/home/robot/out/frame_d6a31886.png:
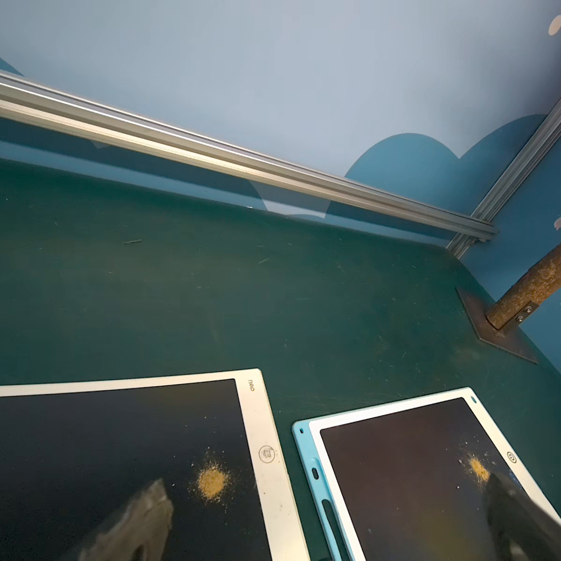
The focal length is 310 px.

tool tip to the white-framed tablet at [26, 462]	0.202 m
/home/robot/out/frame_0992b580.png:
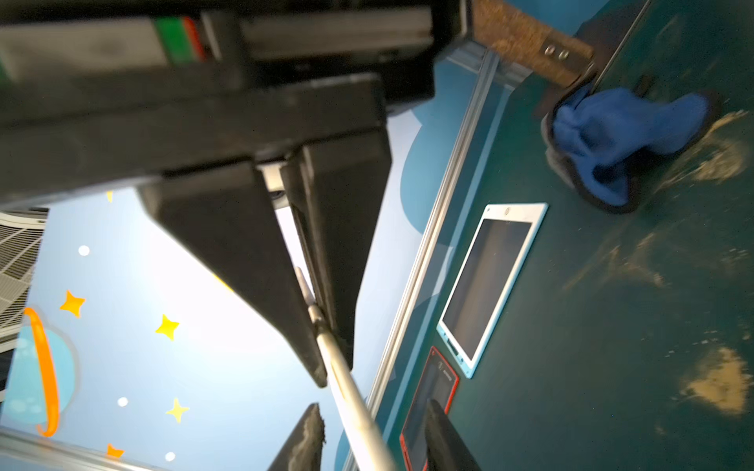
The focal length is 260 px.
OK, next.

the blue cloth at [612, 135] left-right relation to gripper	Right
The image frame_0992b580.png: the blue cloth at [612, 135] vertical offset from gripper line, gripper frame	0.071 m up
